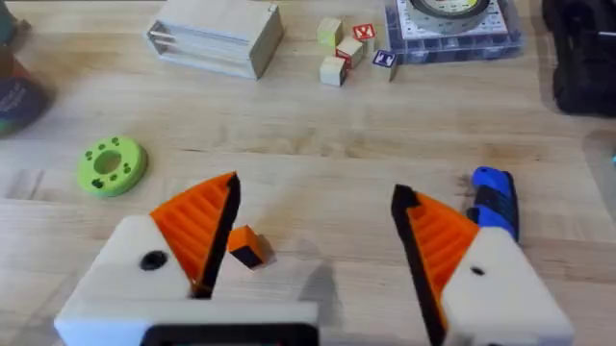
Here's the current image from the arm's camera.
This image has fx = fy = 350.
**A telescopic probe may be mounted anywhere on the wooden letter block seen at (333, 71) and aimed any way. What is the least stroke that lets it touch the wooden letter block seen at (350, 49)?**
Approx. 1 centimeter

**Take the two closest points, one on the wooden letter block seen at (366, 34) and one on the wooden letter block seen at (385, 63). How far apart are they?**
Approx. 3 centimeters

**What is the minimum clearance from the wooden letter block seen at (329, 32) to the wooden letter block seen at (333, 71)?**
Approx. 5 centimeters

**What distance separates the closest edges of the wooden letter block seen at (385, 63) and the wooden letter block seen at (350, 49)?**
Approx. 2 centimeters

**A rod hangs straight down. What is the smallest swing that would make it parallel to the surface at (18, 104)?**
Approx. 6 deg

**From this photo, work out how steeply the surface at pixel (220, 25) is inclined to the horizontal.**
Approx. 3 deg

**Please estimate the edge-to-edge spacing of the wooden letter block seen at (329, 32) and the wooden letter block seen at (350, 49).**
Approx. 2 centimeters

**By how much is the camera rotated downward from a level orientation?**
Approx. 63 deg

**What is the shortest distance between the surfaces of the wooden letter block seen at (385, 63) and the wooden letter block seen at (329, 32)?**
Approx. 7 centimeters

